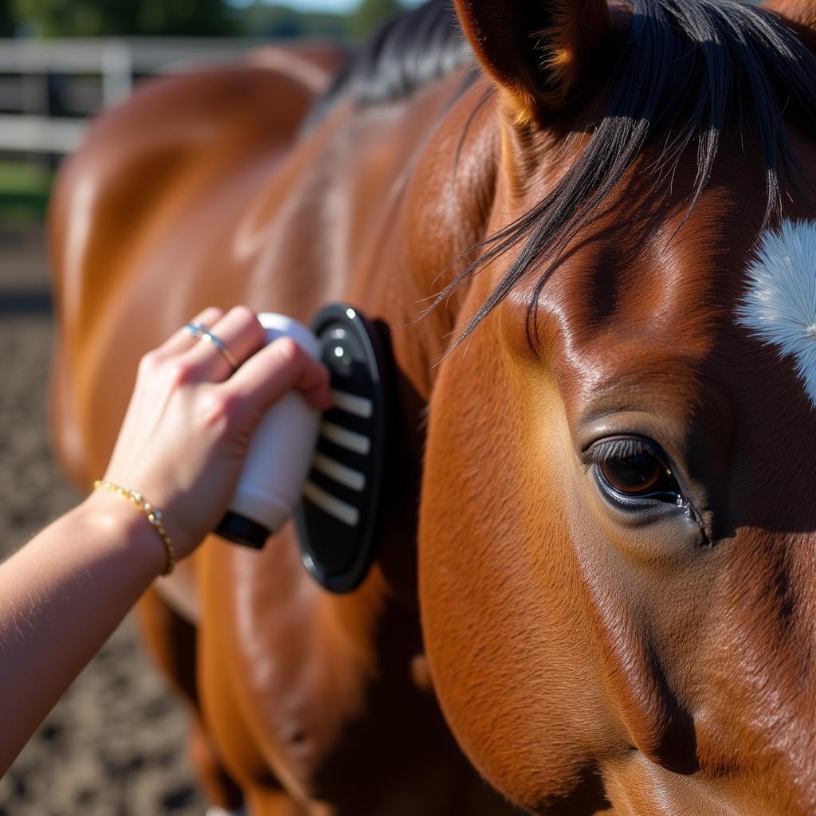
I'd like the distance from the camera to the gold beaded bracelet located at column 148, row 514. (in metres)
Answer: 0.835 metres or so.
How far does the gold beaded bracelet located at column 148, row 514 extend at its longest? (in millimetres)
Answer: Probably 63 millimetres.
